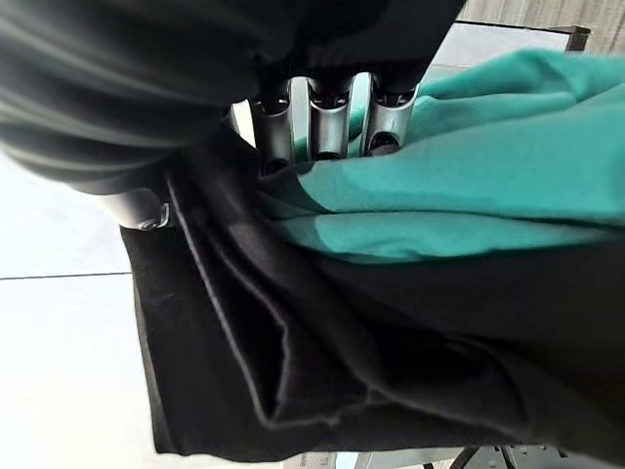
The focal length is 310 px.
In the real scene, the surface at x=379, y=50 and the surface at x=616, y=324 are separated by 3.7 inches, point to point.
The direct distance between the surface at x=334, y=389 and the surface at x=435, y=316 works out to 1.3 inches.
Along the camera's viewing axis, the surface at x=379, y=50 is 2.9 inches out.
